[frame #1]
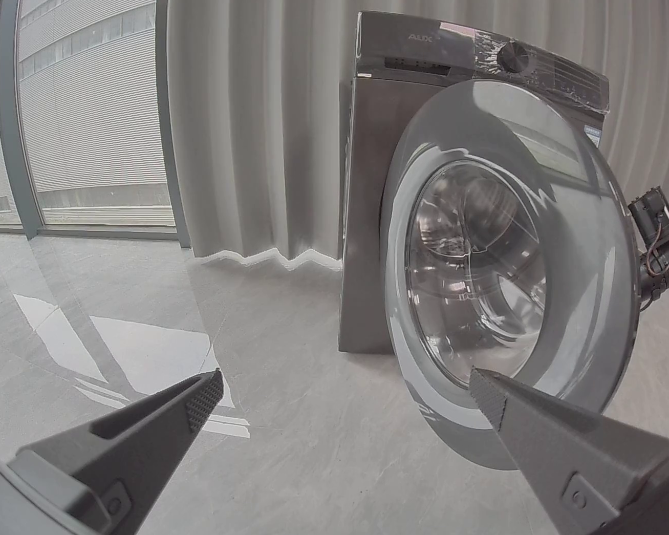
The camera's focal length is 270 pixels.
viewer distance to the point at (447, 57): 36.1cm.
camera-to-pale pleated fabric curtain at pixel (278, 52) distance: 75.4cm.
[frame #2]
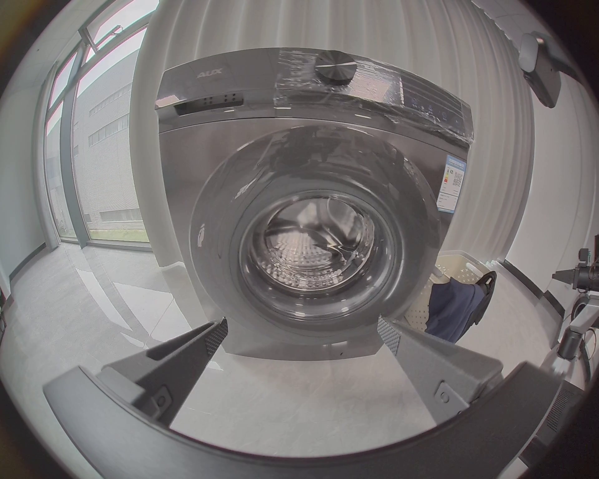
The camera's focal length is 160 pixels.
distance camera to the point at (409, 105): 17.5cm.
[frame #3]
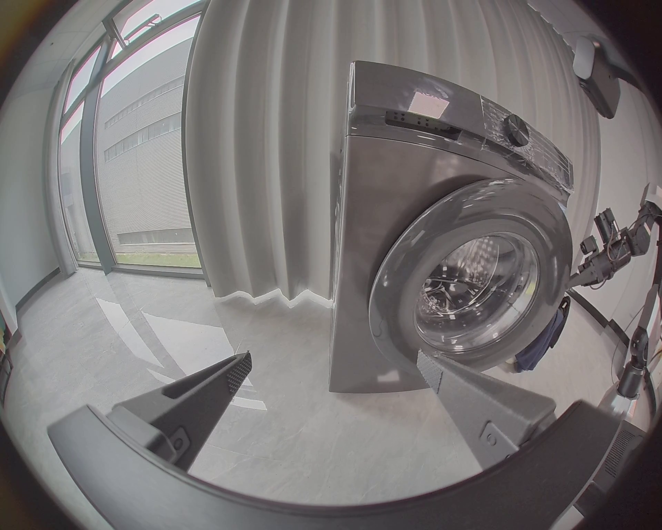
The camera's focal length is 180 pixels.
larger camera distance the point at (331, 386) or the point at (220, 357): The point at (220, 357).
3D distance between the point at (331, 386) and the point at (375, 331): 33.6cm.
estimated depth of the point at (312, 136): 65.1cm.
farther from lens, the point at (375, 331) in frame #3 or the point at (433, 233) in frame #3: The point at (375, 331) in frame #3.
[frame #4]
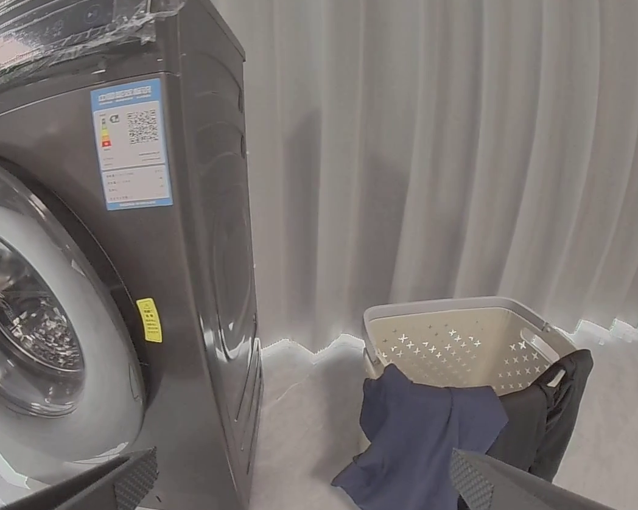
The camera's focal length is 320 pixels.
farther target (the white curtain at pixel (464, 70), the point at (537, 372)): The white curtain at pixel (464, 70).
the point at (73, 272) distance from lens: 25.0cm.
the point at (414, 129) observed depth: 76.8cm.
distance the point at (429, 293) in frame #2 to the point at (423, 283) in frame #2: 40.0cm.
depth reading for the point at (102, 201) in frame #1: 128.2cm.
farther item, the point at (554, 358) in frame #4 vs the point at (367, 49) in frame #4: The point at (367, 49) in frame #4.
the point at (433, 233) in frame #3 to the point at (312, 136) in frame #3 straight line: 67.4cm.
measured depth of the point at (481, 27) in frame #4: 68.6cm.
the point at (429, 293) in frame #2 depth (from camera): 55.1cm.
